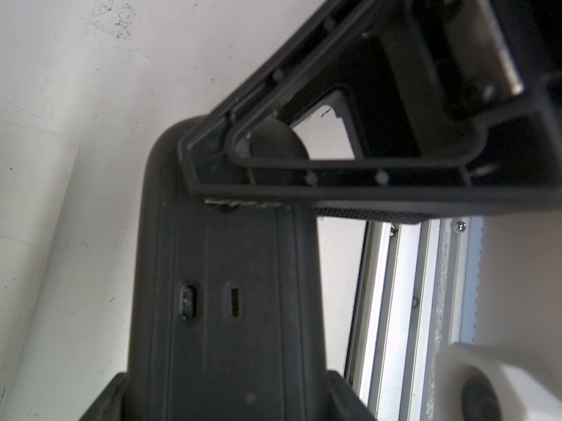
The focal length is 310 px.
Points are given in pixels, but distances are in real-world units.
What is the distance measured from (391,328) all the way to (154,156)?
272 mm

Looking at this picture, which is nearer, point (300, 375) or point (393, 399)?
point (300, 375)

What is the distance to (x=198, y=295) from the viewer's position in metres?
0.074

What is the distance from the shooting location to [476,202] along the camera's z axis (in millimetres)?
68

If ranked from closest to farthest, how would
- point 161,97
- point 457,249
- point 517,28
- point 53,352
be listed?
point 517,28 < point 53,352 < point 161,97 < point 457,249

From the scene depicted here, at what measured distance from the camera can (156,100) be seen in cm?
25.8

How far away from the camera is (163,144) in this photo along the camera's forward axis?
0.271ft

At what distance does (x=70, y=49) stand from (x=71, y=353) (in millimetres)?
239

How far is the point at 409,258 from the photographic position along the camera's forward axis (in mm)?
308

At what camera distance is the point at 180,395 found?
6.8 cm

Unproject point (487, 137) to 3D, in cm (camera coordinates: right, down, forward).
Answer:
(4.0, -1.3, 6.8)

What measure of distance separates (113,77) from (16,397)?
25.0cm

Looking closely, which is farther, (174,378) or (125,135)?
(125,135)

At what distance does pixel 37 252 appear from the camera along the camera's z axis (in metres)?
0.207

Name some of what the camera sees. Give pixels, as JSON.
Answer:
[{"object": "black mouse", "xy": [223, 273]}]

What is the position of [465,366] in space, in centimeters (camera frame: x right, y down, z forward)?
(5.5, 4.5, 10.4)

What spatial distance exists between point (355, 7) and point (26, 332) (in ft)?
0.911

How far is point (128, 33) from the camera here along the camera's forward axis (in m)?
0.259
